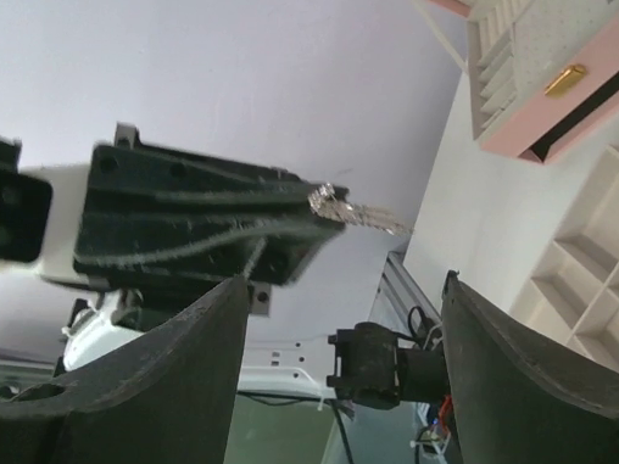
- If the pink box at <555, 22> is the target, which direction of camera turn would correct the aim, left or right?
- right
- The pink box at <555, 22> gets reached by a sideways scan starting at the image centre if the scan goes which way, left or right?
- right
